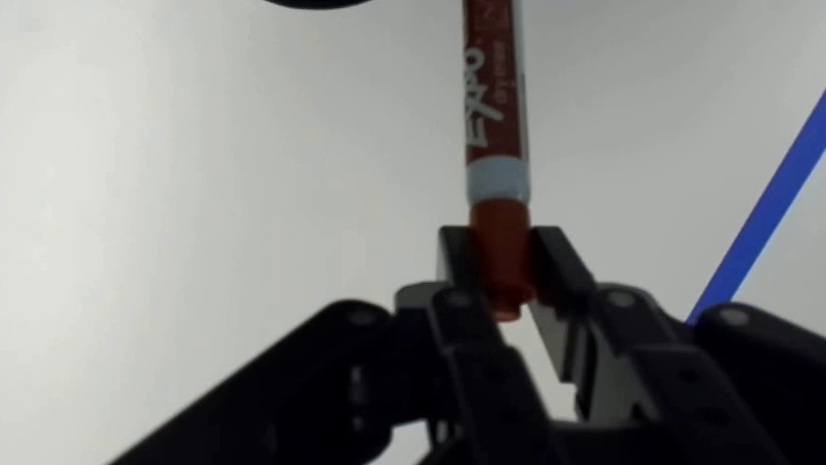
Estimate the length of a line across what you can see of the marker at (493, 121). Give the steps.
True size ≈ 1.6 cm
Edges: (464, 123), (525, 120)
Apparent size = sqrt((525 - 464)^2 + (123 - 120)^2) = 61 px
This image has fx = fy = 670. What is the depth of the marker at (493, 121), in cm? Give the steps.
Distance = focal length * true size / apparent size = 670 * 1.6 / 61 = 17.6 cm
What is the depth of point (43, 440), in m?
0.430
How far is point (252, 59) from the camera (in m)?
0.330
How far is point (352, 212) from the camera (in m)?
0.380
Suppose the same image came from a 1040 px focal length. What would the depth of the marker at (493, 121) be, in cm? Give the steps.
Distance = focal length * true size / apparent size = 1040 * 1.6 / 61 = 27.3 cm
